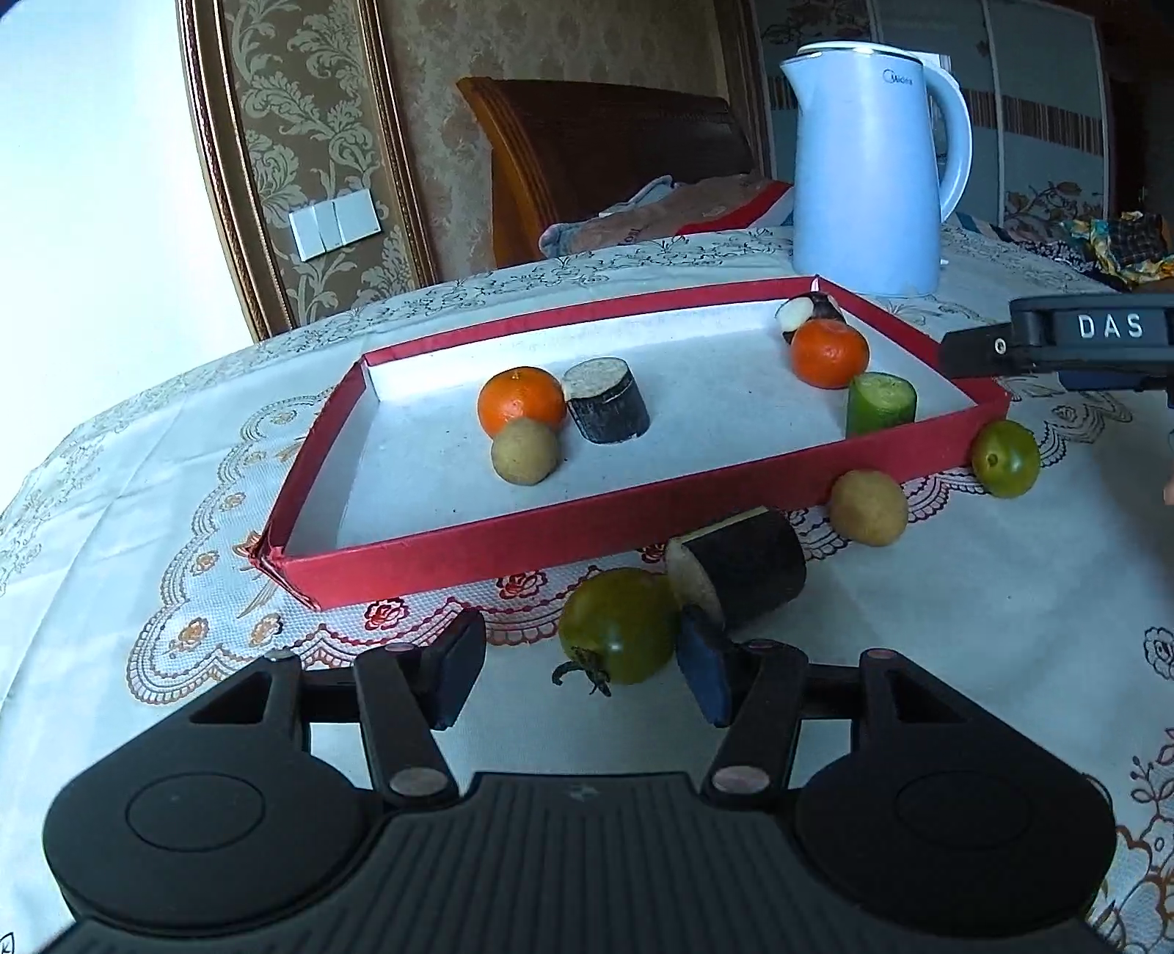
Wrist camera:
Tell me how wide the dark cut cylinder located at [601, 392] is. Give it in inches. 1.3 inches
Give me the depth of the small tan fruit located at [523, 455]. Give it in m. 0.229 meters
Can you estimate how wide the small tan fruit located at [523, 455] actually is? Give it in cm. 2.9 centimeters
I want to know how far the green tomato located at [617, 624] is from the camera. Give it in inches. 5.4 inches
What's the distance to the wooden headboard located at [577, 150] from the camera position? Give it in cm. 123.3 centimeters
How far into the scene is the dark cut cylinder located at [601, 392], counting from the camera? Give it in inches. 9.5 inches
